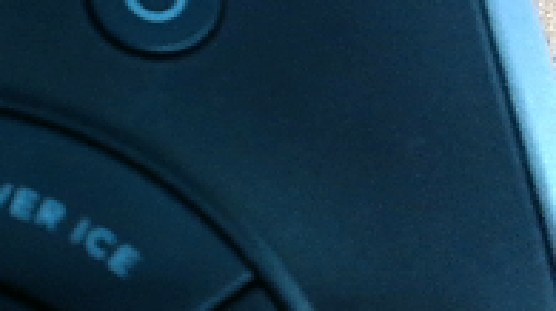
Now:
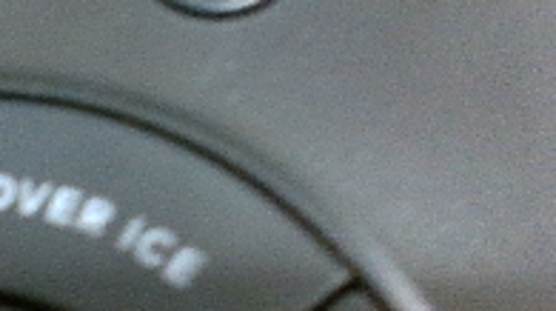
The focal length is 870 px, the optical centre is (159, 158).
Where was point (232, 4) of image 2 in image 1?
[164, 48]
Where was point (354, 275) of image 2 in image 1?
[257, 276]
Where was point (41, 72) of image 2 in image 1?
[4, 89]
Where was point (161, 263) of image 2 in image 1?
[105, 256]
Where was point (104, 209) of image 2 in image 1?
[57, 209]
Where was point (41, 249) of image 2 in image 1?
[4, 238]
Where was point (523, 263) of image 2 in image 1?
[375, 270]
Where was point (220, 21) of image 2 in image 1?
[155, 61]
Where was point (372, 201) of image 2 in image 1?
[268, 215]
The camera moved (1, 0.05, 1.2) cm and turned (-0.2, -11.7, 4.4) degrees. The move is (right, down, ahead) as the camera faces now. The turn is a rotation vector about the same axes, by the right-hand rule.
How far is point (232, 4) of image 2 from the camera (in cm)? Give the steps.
In image 1: (164, 48)
Lens distortion: small
Corrected for the turn = (164, 48) rotated by (0.2, 11.7, -4.4) degrees = (335, 36)
Parallax in x = 335 - 232 = 103 px
Pixels from centre = 335 - 159 = 176 px
Depth = (focal length × move right - pixels from centre × move ahead) / parallax = (870 × 1 - 176 × 1.2) / 103 = (870 - 211.2) / 103 = 658.8 / 103 = 6.4 cm
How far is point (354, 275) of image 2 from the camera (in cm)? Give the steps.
In image 1: (257, 276)
Lens distortion: small
Corrected for the turn = (257, 276) rotated by (0.2, 11.7, -4.4) degrees = (453, 263)
Parallax in x = 453 - 354 = 99 px
Pixels from centre = 453 - 159 = 294 px
Depth = (focal length × move right - pixels from centre × move ahead) / parallax = (870 × 1 - 294 × 1.2) / 99 = (870 - 352.8) / 99 = 517.2 / 99 = 5.2 cm
